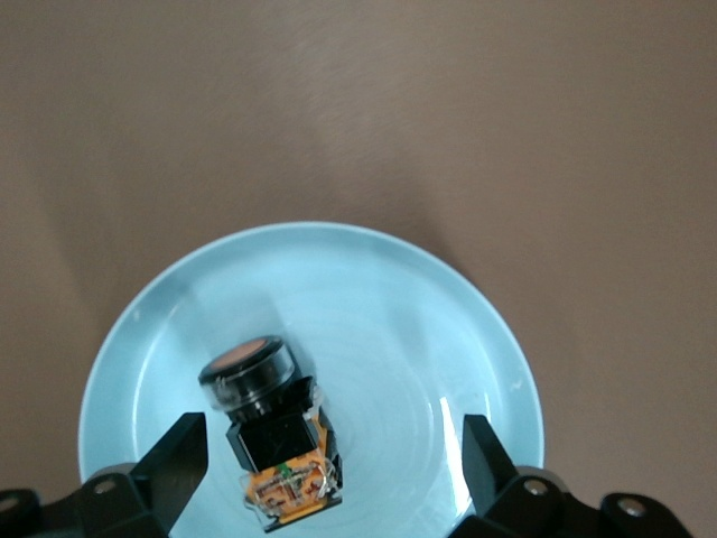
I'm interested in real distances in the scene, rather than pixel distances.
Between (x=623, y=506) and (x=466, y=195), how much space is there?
123 millimetres

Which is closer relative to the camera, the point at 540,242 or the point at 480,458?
the point at 480,458

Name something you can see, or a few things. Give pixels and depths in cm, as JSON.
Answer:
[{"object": "switch", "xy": [269, 432], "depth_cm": 16.2}, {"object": "plate", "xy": [370, 291], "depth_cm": 18.2}]

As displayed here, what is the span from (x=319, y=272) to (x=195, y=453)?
8.0 cm

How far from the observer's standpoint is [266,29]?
176 mm

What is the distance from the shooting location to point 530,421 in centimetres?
17.8

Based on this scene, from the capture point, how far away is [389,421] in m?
0.189

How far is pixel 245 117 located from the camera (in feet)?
0.589

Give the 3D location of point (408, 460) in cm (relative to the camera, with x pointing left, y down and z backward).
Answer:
(-2.0, 8.2, -19.0)

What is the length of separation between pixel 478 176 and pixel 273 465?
0.467 feet

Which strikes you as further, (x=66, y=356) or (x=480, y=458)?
(x=66, y=356)

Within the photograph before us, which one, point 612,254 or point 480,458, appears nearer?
point 480,458

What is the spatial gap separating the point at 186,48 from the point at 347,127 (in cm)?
7.3

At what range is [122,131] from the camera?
179 mm

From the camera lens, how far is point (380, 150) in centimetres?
18.2

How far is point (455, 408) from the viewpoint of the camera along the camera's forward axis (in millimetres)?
187

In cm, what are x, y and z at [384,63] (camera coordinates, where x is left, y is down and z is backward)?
(-0.9, -8.7, -17.8)

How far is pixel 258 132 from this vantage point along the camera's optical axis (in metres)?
0.180
